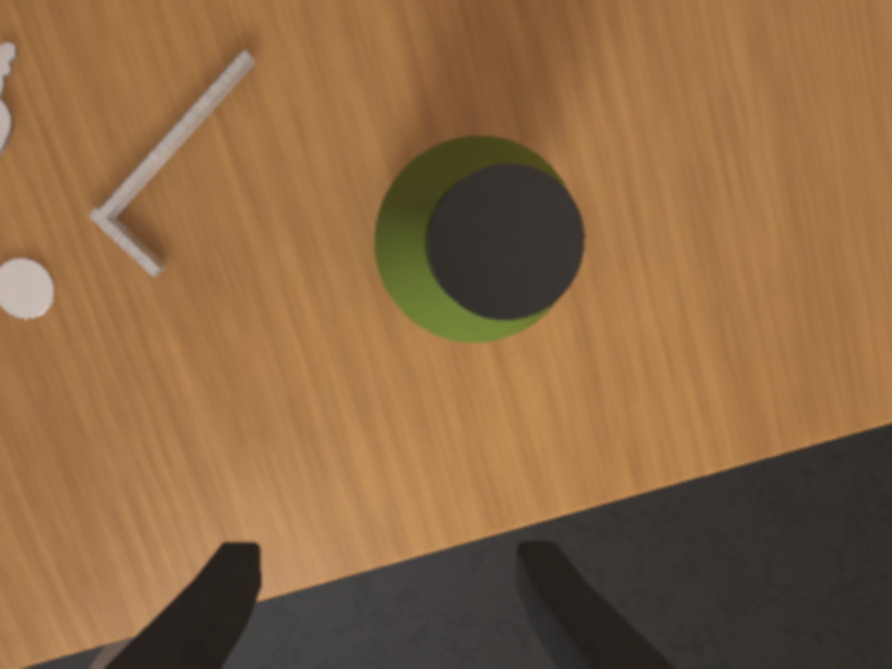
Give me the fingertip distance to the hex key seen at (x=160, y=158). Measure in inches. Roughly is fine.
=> 7in
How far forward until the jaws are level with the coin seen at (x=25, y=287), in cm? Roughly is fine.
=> 10cm
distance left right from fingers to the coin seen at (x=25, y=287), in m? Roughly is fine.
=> 0.14m to the left
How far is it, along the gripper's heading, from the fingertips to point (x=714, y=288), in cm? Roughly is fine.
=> 11cm
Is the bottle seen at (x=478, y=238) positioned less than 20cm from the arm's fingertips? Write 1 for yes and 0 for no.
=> 1
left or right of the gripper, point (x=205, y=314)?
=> left
